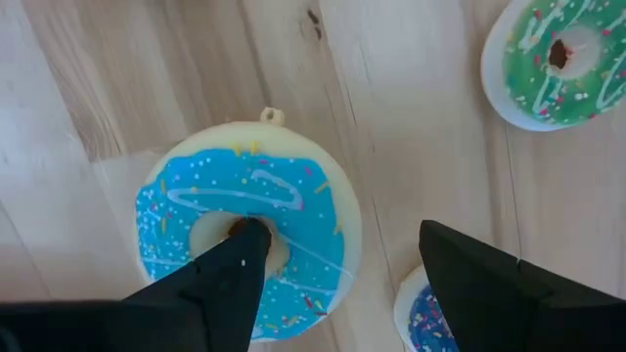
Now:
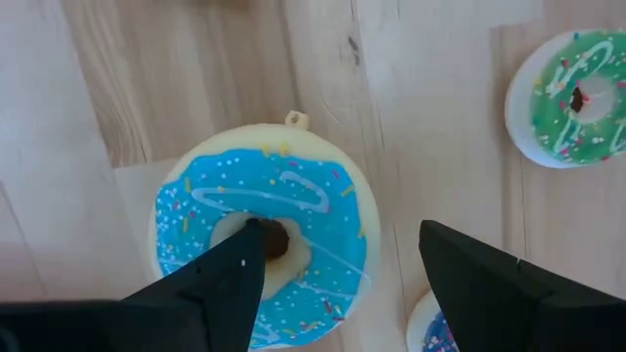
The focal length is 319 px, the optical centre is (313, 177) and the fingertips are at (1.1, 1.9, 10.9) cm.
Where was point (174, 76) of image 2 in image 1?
[139, 69]
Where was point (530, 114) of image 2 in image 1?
[504, 75]
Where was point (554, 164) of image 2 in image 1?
[537, 127]
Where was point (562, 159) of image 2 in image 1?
[544, 121]
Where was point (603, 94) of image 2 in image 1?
[587, 45]
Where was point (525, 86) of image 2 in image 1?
[498, 45]
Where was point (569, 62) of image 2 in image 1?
[543, 12]
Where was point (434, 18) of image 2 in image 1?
out of view
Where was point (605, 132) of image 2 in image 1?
[590, 87]
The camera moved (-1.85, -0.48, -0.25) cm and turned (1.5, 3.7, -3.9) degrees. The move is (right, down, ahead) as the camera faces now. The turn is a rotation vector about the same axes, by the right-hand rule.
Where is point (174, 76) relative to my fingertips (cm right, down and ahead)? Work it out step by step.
In image 1: (139, 69)
Lens distortion: small
With the camera's turn undone = (139, 69) rotated by (-1.5, -3.7, 3.9) degrees = (121, 62)
Parallax in x = 121 - 174 = -53 px
Pixels from centre = 121 - 313 = -192 px
Depth = (focal length * move right - pixels from centre * move ahead) / parallax = (319 * (-1.85) - (-192) * (-0.25)) / (-53) = (-590.15 - 48) / (-53) = -638.15 / (-53) = 12.0 cm
Right of the camera = (x - centre x) * depth / focal length = (174 - 313) * 12.0 / 319 = -5.2 cm
Down from the camera = (y - centre y) * depth / focal length = (76 - 177) * 12.0 / 319 = -3.8 cm
Offset = (right, down, depth) - fingertips = (-5.2, -3.8, 12.0) - (1.1, 1.9, 10.9) = (-6.3, -5.7, 1.1) cm
Would closing now pinch that exact spot? no
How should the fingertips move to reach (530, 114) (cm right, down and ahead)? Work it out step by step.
In image 1: (504, 75)
Lens distortion: small
With the camera's turn undone = (504, 75) rotated by (-1.5, -3.7, 3.9) degrees = (482, 100)
Parallax in x = 482 - 530 = -48 px
Pixels from centre = 482 - 313 = 169 px
Depth = (focal length * move right - pixels from centre * move ahead) / parallax = (319 * (-1.85) - 169 * (-0.25)) / (-48) = (-590.15 - (-42.25)) / (-48) = -547.9 / (-48) = 11.4 cm
Right of the camera: about 7.9 cm
Down from the camera: about -2.3 cm
Offset = (right, down, depth) - fingertips = (7.9, -2.3, 11.4) - (1.1, 1.9, 10.9) = (6.8, -4.2, 0.5) cm
Would closing now pinch that exact spot? no
